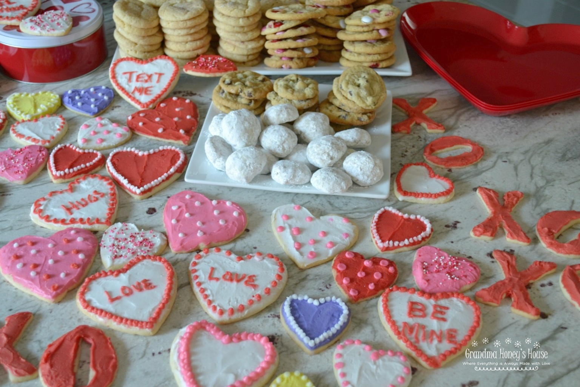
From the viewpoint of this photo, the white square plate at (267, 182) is 81 cm away.
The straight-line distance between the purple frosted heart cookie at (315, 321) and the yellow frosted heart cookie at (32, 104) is 44 cm.
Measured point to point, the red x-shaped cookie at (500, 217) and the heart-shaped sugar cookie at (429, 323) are 16 cm apart.
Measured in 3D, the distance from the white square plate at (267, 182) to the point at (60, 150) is 23 cm.
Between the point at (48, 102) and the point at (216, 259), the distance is 32 cm.
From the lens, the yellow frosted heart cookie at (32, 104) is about 92 cm away.
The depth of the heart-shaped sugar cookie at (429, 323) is 70 cm.
